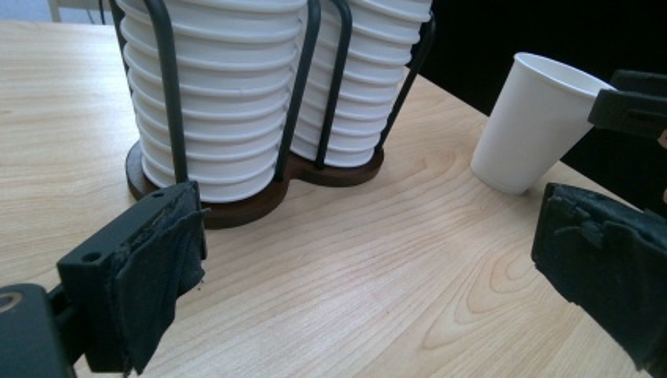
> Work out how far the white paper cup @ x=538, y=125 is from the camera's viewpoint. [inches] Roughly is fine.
The depth is 11 inches.
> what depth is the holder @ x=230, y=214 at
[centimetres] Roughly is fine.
20 centimetres from the camera.
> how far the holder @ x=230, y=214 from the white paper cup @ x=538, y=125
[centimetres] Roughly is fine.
Around 25 centimetres.
